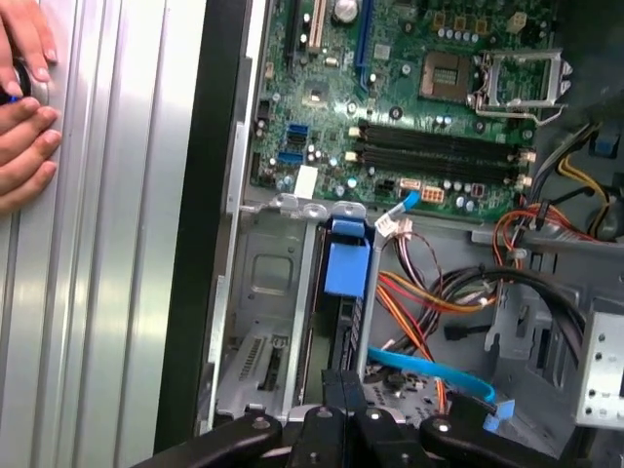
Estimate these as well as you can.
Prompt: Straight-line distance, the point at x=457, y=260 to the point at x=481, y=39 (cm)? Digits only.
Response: 19.9

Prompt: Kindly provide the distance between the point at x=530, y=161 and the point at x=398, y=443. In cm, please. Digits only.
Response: 31.3

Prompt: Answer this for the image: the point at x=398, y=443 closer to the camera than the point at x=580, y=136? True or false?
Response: True.

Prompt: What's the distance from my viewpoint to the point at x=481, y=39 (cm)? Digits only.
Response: 33.7

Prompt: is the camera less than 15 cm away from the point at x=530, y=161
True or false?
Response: False.

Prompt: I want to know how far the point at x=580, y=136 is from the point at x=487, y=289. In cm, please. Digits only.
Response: 15.4

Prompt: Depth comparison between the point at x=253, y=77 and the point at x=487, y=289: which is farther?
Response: point at x=487, y=289

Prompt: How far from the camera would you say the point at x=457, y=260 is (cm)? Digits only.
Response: 36.1

